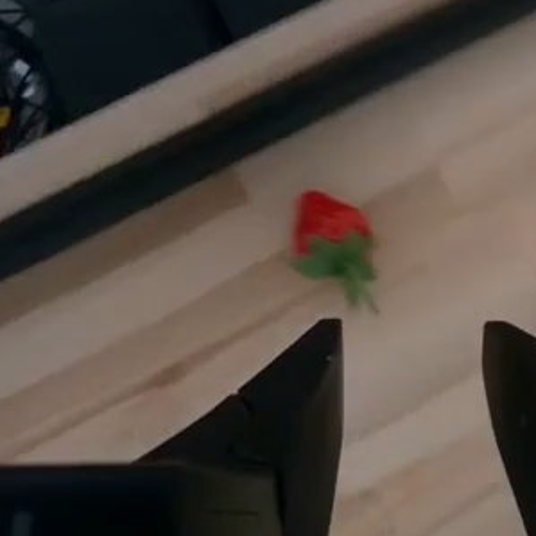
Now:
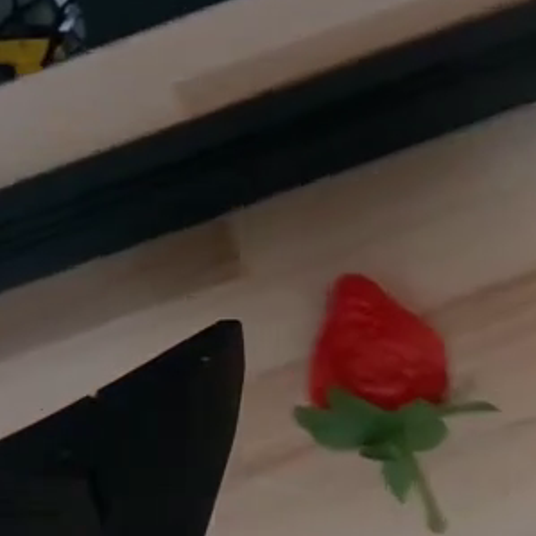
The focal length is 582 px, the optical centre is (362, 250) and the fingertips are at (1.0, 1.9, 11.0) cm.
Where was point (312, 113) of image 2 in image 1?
[280, 102]
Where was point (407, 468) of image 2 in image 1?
[356, 285]
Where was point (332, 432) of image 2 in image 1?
[312, 267]
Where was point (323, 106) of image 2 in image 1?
[285, 98]
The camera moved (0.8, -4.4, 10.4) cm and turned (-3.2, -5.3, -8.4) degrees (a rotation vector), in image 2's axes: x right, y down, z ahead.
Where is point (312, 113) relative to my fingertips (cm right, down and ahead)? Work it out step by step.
Same point in image 1: (280, 102)
Lens distortion: small
Without the rotation = (280, 102) rotated by (3.2, 5.3, 8.4) degrees = (358, 62)
Parallax in y = 62 - 113 = -51 px
Pixels from centre = 62 - 250 = -188 px
Depth = (focal length · move down - pixels from centre · move ahead) / parallax = (582 · (-4.4) - (-188) · 10.4) / (-51) = (-2560.8 - (-1955.2)) / (-51) = -605.6 / (-51) = 11.9 cm
Right of the camera = (x - centre x) · depth / focal length = (312 - 362) · 11.9 / 582 = -1.0 cm
Down from the camera = (y - centre y) · depth / focal length = (113 - 250) · 11.9 / 582 = -2.8 cm
Offset = (right, down, depth) - fingertips = (-1.0, -2.8, 11.9) - (1.0, 1.9, 11.0) = (-2.0, -4.7, 0.9) cm
Would the fingertips close on that exact spot? no
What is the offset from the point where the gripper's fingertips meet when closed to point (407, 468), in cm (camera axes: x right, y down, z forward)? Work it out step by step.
Same point in image 1: (356, 285)
Lens distortion: small
Without the rotation = (356, 285) rotated by (3.2, 5.3, 8.4) degrees = (407, 255)
Parallax in y = 255 - 468 = -213 px
Pixels from centre = 255 - 250 = 5 px
Depth = (focal length · move down - pixels from centre · move ahead) / parallax = (582 · (-4.4) - 5 · 10.4) / (-213) = (-2560.8 - 52) / (-213) = -2612.8 / (-213) = 12.3 cm
Right of the camera = (x - centre x) · depth / focal length = (407 - 362) · 12.3 / 582 = 1.0 cm
Down from the camera = (y - centre y) · depth / focal length = (468 - 250) · 12.3 / 582 = 4.6 cm
Offset = (right, down, depth) - fingertips = (1.0, 4.6, 12.3) - (1.0, 1.9, 11.0) = (0.0, 2.7, 1.3) cm
Would the fingertips close on that exact spot? no
